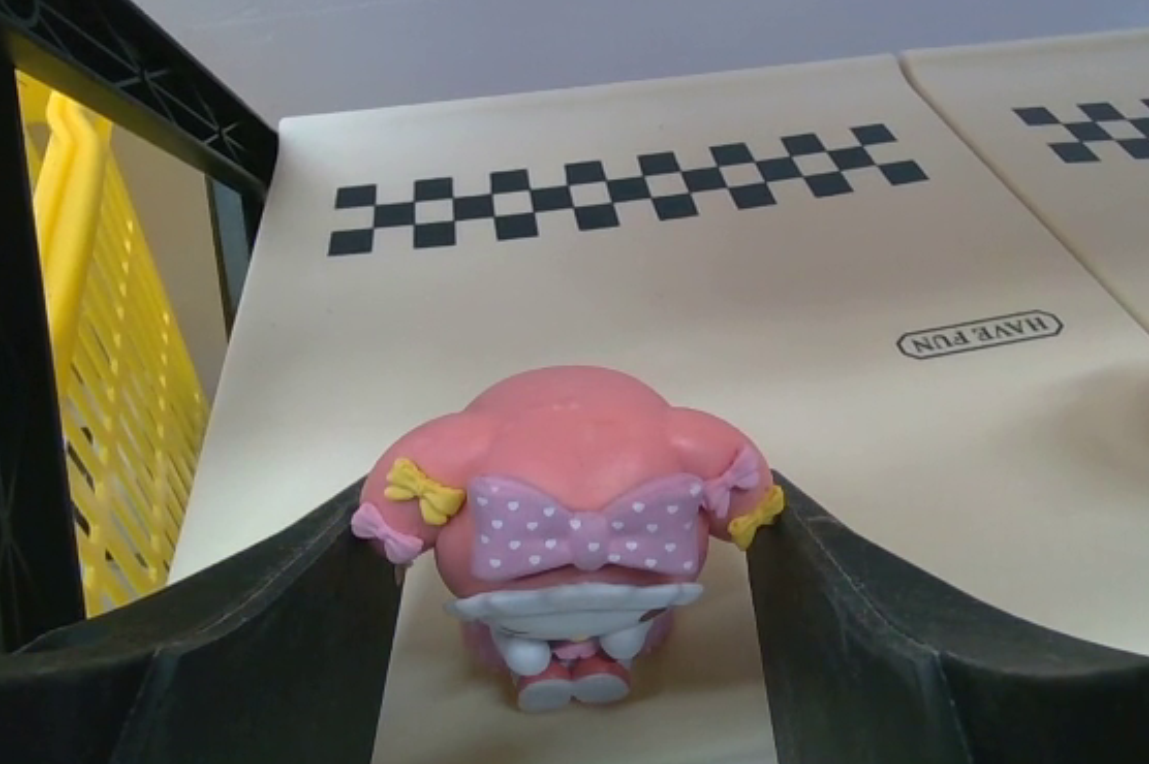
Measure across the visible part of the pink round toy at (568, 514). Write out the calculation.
Physical size ≈ 4.4 cm
Endpoints: (458, 618), (681, 408)
Size in pixels = sqrt((681 - 458)^2 + (618 - 408)^2) = 306 px
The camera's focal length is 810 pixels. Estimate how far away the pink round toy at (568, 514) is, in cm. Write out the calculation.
Depth = focal length * physical size / size in pixels = 810 * 4.4 / 306 = 11.6 cm
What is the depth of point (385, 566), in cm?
13.0
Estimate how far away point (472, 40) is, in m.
0.38
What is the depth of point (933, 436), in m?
0.18
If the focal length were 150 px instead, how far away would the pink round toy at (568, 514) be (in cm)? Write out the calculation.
Depth = focal length * physical size / size in pixels = 150 * 4.4 / 306 = 2.2 cm
